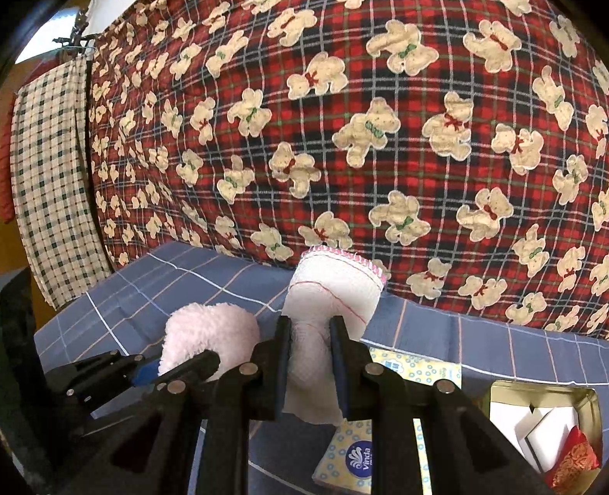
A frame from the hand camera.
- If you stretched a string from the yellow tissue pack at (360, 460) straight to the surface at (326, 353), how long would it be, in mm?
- Estimated: 87 millimetres.
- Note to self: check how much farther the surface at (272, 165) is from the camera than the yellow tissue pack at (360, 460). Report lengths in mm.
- Close to 200 millimetres.
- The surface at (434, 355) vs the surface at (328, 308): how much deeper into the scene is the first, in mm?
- The gap is 112 millimetres.
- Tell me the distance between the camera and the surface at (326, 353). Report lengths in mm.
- 107 millimetres.
